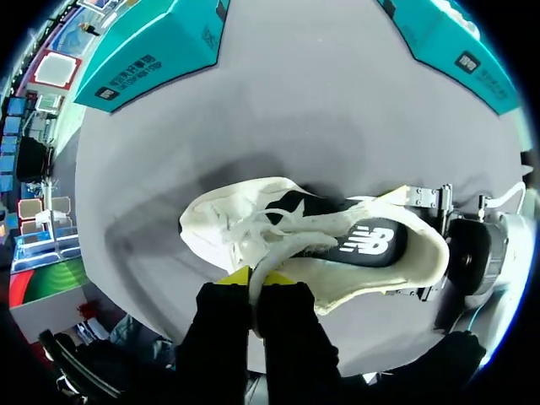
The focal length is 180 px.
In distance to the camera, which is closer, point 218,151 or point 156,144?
point 218,151

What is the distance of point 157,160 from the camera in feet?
0.885

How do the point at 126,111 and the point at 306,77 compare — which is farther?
the point at 126,111

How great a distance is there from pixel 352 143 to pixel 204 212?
0.195 m

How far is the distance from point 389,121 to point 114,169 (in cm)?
54.4

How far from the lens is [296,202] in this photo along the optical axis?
0.165m

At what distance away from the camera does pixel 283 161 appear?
219 millimetres

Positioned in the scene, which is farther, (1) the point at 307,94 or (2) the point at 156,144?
(2) the point at 156,144

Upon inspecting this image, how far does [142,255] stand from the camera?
0.976ft

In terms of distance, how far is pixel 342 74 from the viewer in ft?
0.614

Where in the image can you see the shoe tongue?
[263,264]

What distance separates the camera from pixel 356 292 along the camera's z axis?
0.402 feet

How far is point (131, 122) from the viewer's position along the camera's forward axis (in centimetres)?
28.9

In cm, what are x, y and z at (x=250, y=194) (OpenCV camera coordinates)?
(-1.4, -0.8, 18.5)

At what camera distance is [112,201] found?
318 millimetres

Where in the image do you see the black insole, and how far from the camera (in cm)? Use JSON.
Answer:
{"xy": [363, 240], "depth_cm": 16.2}

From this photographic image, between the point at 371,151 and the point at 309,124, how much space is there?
0.288 ft

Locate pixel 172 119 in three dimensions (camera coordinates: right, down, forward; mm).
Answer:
(-158, -143, 257)

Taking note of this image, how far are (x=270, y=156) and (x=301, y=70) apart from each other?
14.0 cm
